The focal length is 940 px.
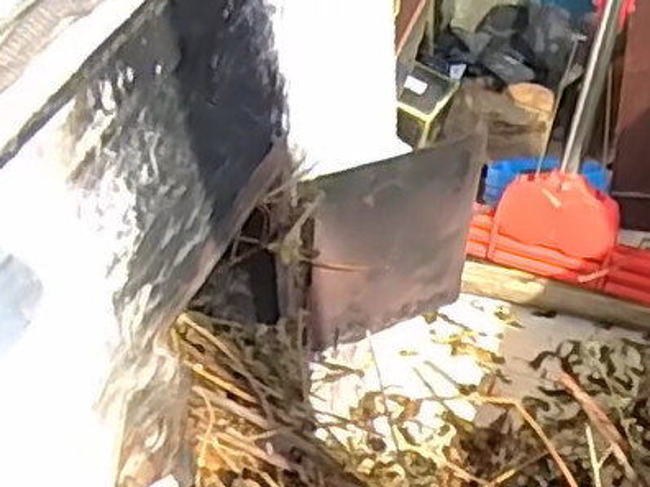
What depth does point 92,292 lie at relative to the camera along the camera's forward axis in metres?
0.514

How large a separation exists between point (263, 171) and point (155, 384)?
0.195m

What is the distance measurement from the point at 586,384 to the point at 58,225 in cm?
73.0

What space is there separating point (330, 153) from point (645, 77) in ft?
1.506

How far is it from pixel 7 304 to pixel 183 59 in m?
0.188

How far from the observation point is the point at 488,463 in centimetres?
97.4

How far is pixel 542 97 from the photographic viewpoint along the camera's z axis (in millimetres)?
1336

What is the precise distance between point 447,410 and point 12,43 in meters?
0.692

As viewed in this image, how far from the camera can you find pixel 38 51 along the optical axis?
0.454 meters

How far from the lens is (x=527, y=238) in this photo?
108.3 cm

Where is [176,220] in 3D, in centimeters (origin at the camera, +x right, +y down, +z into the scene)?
(-9.0, -1.4, 59.0)

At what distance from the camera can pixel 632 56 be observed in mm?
1163

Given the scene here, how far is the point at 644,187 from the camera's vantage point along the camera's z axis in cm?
122.4

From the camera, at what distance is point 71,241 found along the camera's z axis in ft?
1.601

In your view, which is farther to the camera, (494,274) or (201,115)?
(494,274)

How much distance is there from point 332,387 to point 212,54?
0.510 metres

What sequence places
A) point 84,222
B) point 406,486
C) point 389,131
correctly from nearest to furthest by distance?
1. point 84,222
2. point 406,486
3. point 389,131

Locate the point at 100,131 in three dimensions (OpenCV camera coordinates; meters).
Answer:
(-0.111, -0.056, 0.485)

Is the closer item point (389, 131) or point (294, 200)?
point (294, 200)

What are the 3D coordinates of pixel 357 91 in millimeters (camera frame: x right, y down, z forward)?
(34, -160, 991)

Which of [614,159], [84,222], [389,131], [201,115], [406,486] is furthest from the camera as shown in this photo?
[614,159]

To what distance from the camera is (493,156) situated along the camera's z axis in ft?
4.235

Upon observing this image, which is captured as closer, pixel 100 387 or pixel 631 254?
pixel 100 387
